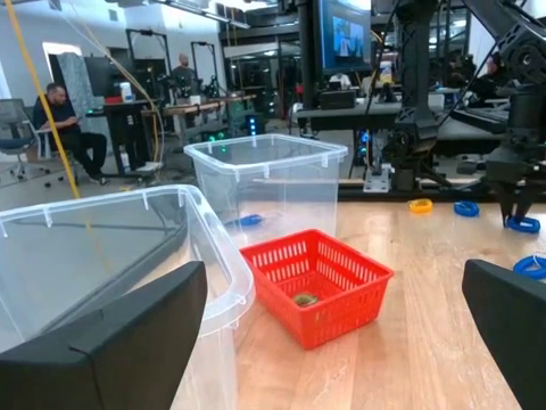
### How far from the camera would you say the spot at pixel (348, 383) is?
296 mm.

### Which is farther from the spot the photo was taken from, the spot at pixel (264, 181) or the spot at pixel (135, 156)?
The spot at pixel (135, 156).

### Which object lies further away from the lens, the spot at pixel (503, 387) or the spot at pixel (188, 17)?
The spot at pixel (188, 17).

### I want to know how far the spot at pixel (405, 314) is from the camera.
373 mm.

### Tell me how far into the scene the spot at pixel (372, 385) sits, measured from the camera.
292 mm.

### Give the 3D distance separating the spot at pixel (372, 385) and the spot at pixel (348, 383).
19 mm.

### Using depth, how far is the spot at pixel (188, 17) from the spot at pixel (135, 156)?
2049 mm.

